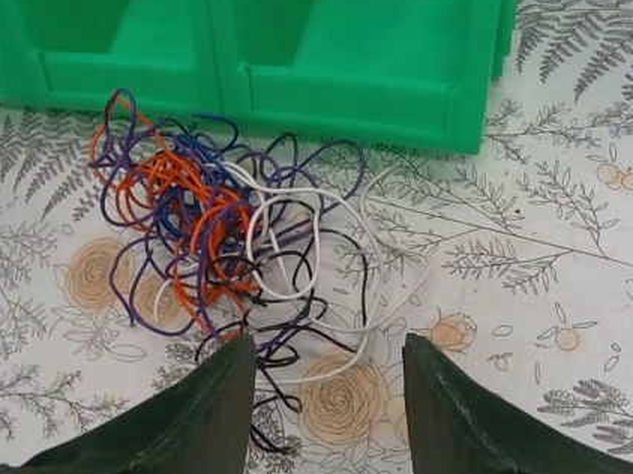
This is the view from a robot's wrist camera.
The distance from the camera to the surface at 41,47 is 0.316 m.
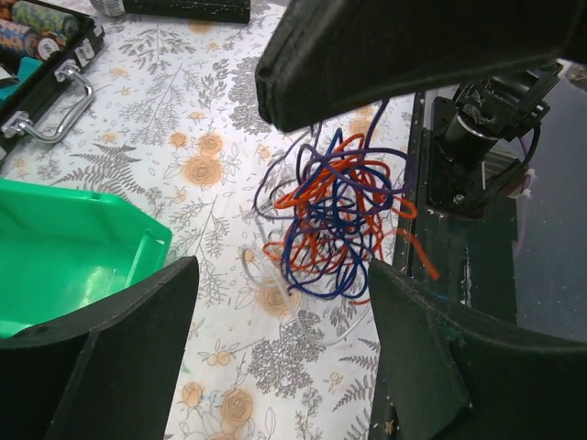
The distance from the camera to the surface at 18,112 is 0.385 m.
